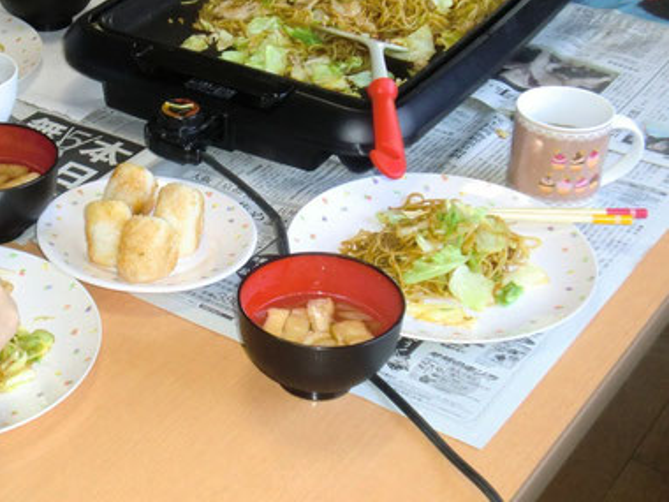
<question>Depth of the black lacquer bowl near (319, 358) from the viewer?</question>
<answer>About 1.19 metres.</answer>
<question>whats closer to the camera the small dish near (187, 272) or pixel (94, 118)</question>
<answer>The small dish near (187, 272).</answer>
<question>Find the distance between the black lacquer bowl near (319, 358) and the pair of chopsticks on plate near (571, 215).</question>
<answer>About 0.29 metres.</answer>
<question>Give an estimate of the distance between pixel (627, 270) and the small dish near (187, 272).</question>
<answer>About 0.34 metres.</answer>
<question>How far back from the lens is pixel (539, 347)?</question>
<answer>About 1.29 metres.</answer>
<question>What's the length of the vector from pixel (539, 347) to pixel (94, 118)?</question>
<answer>About 0.48 metres.</answer>
